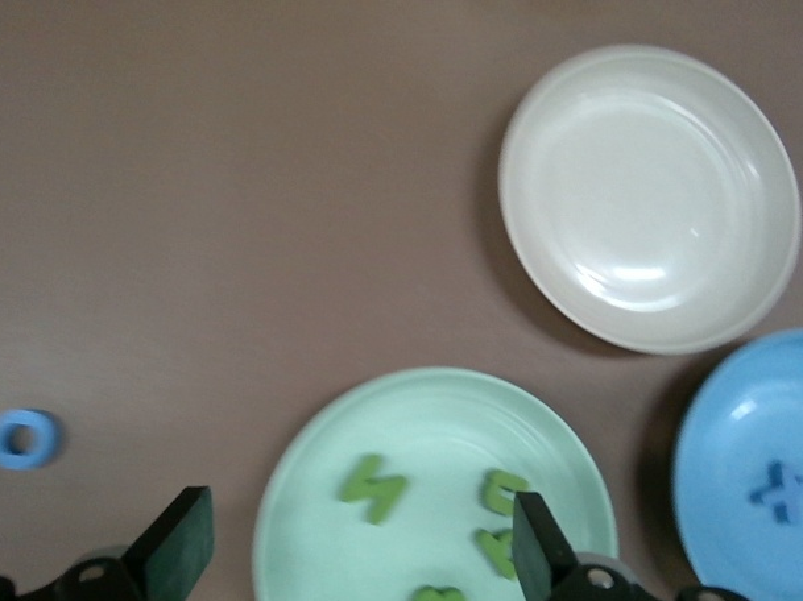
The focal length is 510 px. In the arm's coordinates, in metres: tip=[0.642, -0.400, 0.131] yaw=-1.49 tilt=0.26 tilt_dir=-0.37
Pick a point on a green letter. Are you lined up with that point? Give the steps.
Green letter: pixel (386, 488)
Going straight down, the gripper lands at: (352, 465)
Error right in the picture ≈ 0.020 m
Error up in the picture ≈ -0.014 m
Picture right, in the arm's axes = (cos(yaw), sin(yaw)) = (cos(-1.49), sin(-1.49)) = (0.081, -0.997)
Picture up, in the arm's axes = (-sin(yaw), cos(yaw)) = (0.997, 0.081)
Move = error right × picture right + error up × picture up = 0.020 × (0.081, -0.997) + (-0.014) × (0.997, 0.081) = (-0.012, -0.021) m
Goal = tip + move = (0.642, -0.400) + (-0.012, -0.021) = (0.630, -0.421) m
Length of the move = √((-0.012)² + (-0.021)²) = 0.024 m
Lined up (within 0.02 m)? 0.024 ≥ 0.02, so no
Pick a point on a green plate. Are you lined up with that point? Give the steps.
Green plate: pixel (334, 572)
Going straight down, the gripper lands at: (352, 465)
Error right in the picture ≈ -0.011 m
Error up in the picture ≈ -0.058 m
Picture right, in the arm's axes = (cos(yaw), sin(yaw)) = (cos(-1.49), sin(-1.49)) = (0.081, -0.997)
Picture up, in the arm's axes = (-sin(yaw), cos(yaw)) = (0.997, 0.081)
Move = error right × picture right + error up × picture up = -0.011 × (0.081, -0.997) + (-0.058) × (0.997, 0.081) = (-0.059, 0.006) m
Goal = tip + move = (0.642, -0.400) + (-0.059, 0.006) = (0.583, -0.394) m
Length of the move = √((-0.059)² + 0.006²) = 0.059 m
Lined up (within 0.02 m)? 0.059 ≥ 0.02, so no
